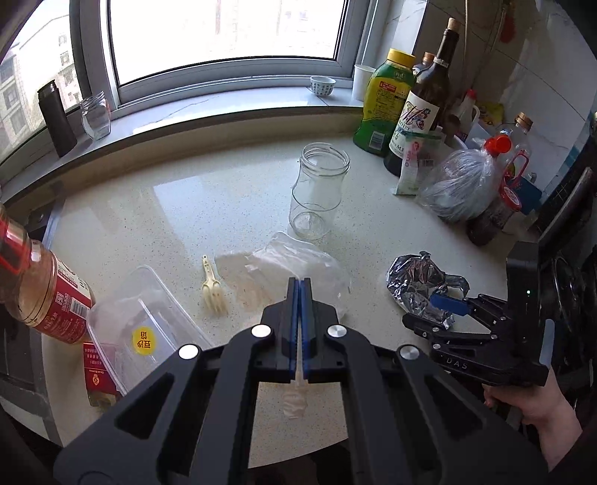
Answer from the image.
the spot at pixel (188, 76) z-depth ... 41.2cm
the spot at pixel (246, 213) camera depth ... 32.7cm
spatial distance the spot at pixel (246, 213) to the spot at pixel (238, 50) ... 45.0cm
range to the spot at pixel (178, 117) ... 35.8cm
